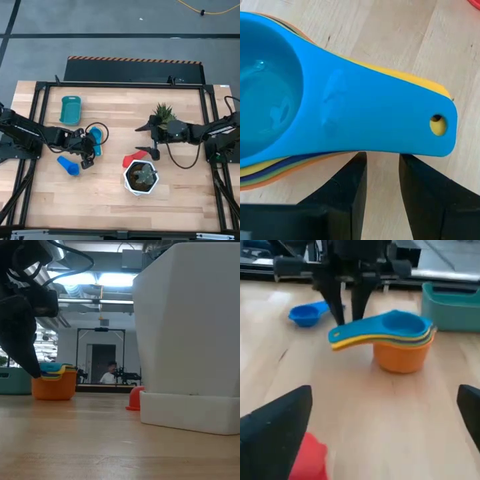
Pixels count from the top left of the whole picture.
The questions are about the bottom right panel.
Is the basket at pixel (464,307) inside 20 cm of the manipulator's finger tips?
no

